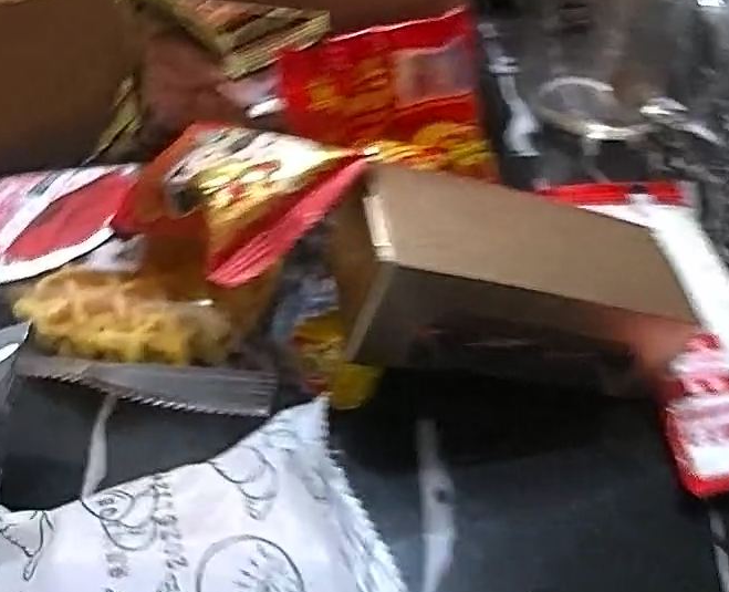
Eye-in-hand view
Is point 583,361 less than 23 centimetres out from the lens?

Yes

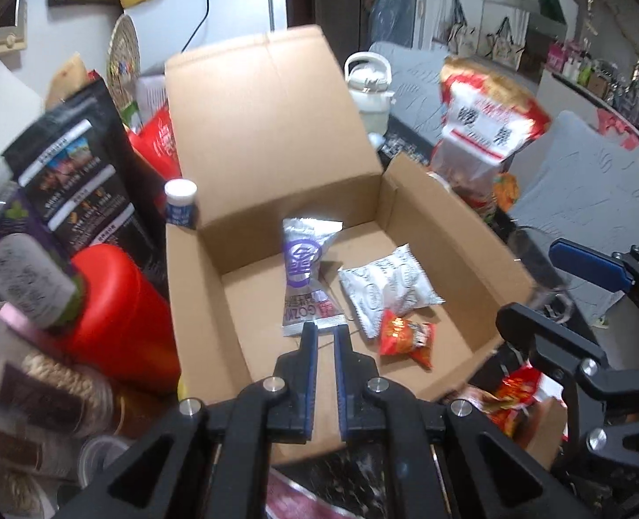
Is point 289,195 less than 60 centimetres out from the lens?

Yes

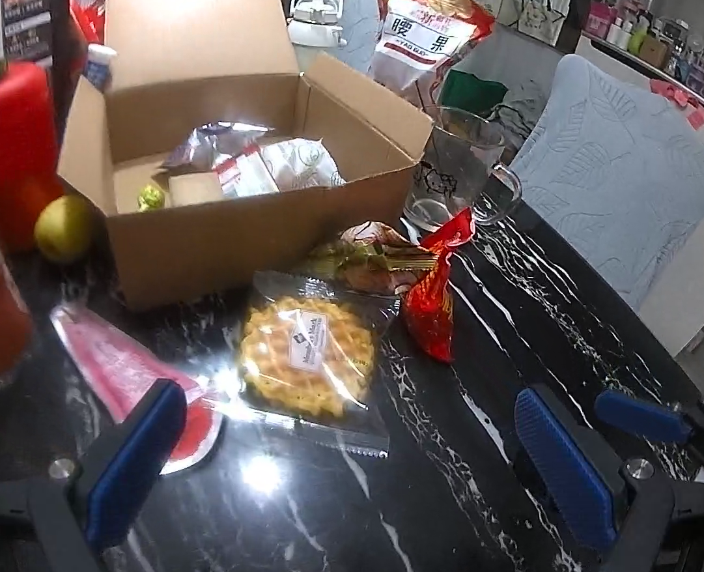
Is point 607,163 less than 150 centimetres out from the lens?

Yes

